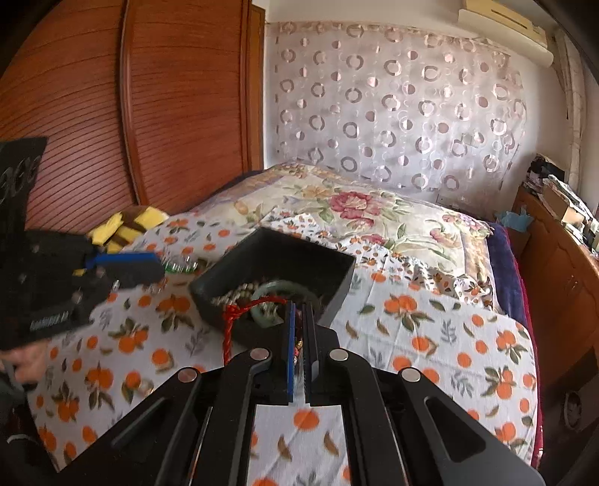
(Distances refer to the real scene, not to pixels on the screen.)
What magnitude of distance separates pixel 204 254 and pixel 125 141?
71.1 centimetres

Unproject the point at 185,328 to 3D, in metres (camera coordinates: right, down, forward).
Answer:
(-0.127, 0.085, 0.227)

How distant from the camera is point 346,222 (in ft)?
3.14

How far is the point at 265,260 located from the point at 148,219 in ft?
1.53

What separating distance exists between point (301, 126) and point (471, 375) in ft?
7.26

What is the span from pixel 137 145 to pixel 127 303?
741mm

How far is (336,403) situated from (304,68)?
2283 millimetres

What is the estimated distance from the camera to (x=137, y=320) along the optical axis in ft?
0.74

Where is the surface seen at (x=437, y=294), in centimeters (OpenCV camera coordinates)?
(18.9, 5.8, 27.0)

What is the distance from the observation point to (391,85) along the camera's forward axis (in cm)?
138.6

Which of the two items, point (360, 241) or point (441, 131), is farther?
point (441, 131)

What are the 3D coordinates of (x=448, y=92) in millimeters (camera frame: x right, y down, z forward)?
(1171, -1252, 1180)

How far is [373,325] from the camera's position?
23.8 cm

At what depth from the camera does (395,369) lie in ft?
0.63

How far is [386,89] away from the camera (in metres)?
1.43

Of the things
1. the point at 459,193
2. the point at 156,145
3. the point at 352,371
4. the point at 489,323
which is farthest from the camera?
the point at 459,193

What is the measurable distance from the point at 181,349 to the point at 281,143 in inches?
89.06

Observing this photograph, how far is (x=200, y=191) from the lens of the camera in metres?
1.06

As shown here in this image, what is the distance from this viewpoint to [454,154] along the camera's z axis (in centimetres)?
144.5

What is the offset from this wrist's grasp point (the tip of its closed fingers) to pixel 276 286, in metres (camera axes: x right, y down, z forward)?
(-0.024, 0.000, 0.115)

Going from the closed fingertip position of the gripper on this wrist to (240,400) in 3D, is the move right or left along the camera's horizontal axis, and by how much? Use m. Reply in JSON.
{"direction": "left", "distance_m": 0.019}

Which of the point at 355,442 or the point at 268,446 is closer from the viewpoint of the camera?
the point at 355,442

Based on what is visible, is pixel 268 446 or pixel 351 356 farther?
pixel 268 446

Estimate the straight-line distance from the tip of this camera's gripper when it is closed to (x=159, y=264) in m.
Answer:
0.10

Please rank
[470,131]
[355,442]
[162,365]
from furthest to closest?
[470,131] → [162,365] → [355,442]

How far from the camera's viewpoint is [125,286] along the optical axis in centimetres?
11.6

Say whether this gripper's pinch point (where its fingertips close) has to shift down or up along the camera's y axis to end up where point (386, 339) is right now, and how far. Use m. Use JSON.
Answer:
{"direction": "down", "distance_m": 0.057}
